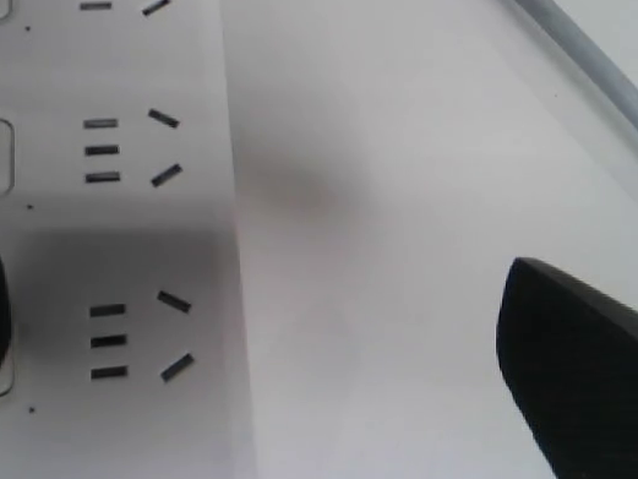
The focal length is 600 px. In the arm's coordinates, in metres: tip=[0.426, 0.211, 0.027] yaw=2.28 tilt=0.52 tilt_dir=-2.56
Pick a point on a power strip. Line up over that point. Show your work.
Power strip: pixel (125, 248)
Where the gripper would land: (244, 321)
Offset right in the picture ≈ -0.027 m
Offset up in the picture ≈ 0.016 m
Picture right, in the arm's axes = (cos(yaw), sin(yaw)) = (cos(2.28), sin(2.28)) = (-0.651, 0.759)
Picture up, in the arm's axes = (-sin(yaw), cos(yaw)) = (-0.759, -0.651)
Move = offset right × picture right + offset up × picture up = -0.027 × (-0.651, 0.759) + 0.016 × (-0.759, -0.651) = (0.005, -0.031) m
Target = tip + move = (0.426, 0.211) + (0.005, -0.031) = (0.431, 0.180) m
Length of the move = √(0.005² + (-0.031)²) = 0.031 m
Lined up before the move (within 0.02 m)? 0.031 ≥ 0.02, so no
